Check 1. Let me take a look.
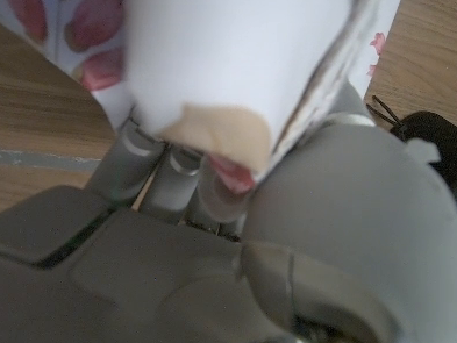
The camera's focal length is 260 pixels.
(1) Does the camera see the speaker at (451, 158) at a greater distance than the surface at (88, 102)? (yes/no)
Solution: yes
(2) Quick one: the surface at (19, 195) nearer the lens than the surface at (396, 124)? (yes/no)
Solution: yes
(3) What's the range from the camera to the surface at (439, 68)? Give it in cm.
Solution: 30.3 centimeters
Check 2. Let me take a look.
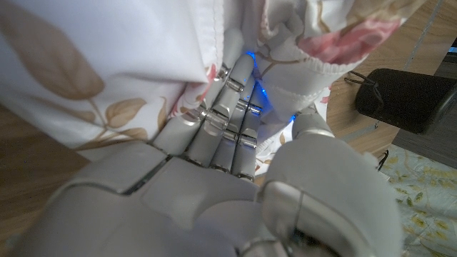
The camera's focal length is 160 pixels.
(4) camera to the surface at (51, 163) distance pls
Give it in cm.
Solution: 11.5 centimeters
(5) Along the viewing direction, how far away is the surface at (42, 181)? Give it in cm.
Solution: 11.7 centimeters
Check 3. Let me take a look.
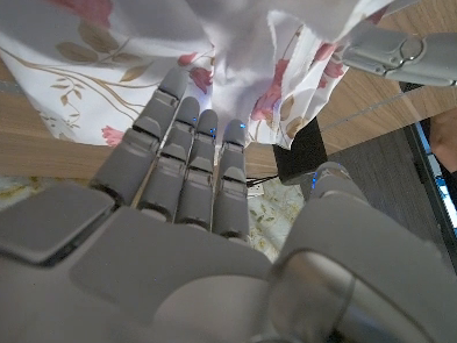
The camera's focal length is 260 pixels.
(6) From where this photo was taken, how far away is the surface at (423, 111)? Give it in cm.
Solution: 54.7 centimeters
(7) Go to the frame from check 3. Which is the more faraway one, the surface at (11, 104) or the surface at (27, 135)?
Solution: the surface at (27, 135)
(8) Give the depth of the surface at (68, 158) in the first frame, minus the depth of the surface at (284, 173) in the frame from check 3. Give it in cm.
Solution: -14.3 centimeters
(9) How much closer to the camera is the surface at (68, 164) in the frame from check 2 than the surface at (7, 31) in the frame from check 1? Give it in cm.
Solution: 7.3 centimeters
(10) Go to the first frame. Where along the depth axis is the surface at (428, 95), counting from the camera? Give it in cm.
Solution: 32.4 centimeters
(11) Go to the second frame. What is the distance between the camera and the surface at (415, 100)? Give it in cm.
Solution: 24.2 centimeters
